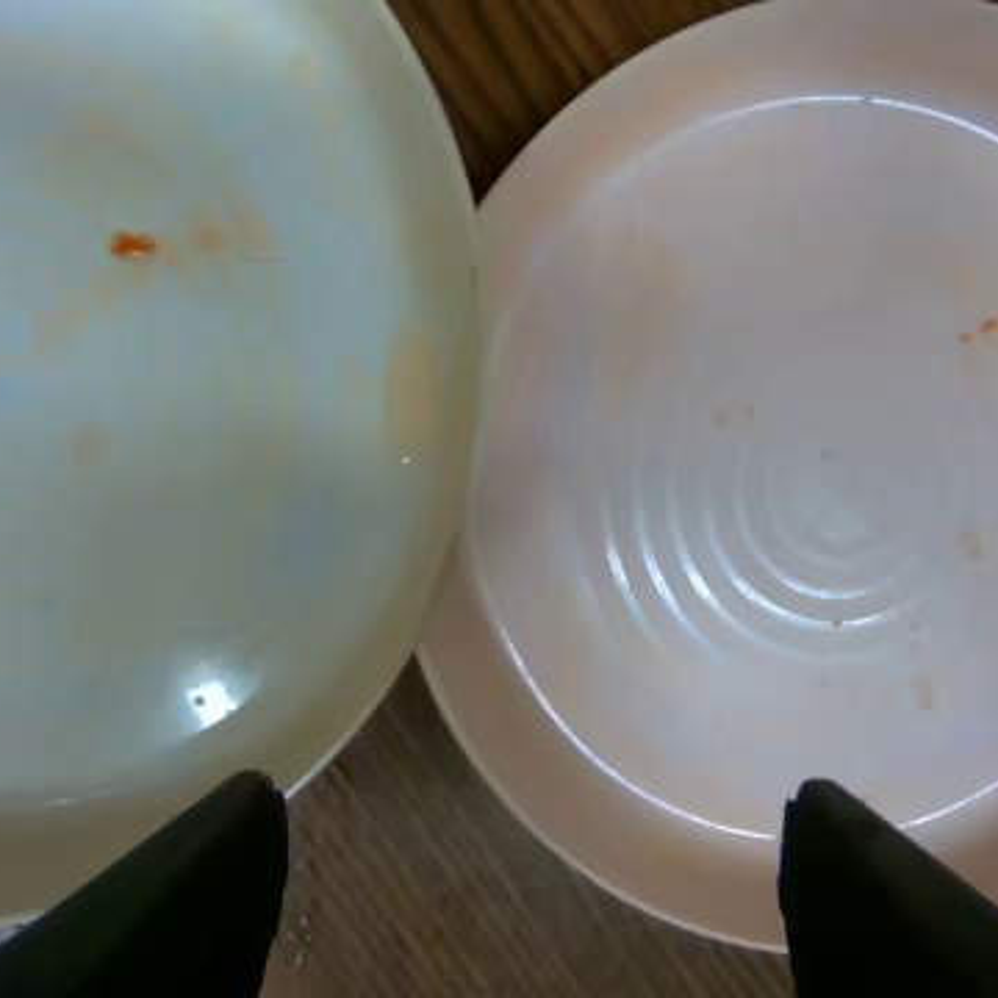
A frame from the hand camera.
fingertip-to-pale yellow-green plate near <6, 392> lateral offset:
left 101 mm
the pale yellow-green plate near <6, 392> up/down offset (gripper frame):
up 16 mm
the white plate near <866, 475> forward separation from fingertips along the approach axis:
111 mm
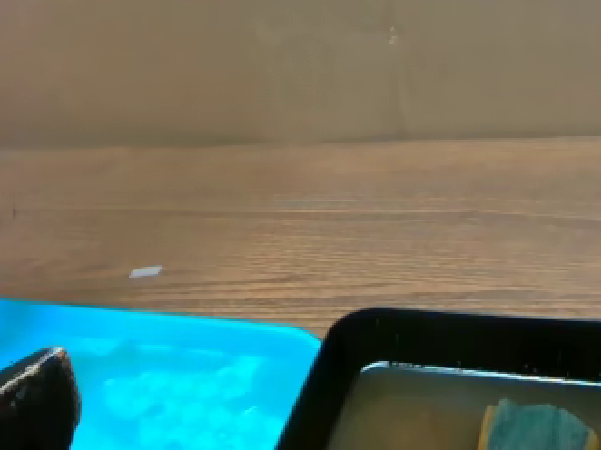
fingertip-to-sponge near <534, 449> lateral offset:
right 76 mm
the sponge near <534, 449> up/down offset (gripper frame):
down 145 mm
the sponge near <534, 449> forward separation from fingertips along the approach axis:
108 mm
